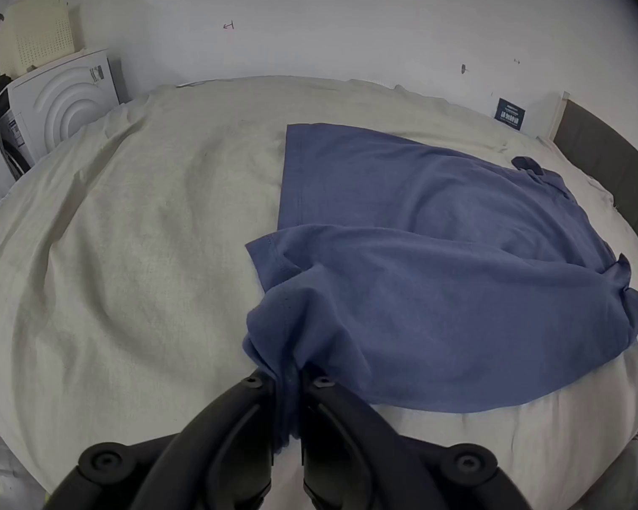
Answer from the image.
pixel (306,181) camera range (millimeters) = 234
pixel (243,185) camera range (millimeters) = 226
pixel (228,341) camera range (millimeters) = 130
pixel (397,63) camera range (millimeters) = 737
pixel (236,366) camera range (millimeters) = 122
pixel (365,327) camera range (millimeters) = 142
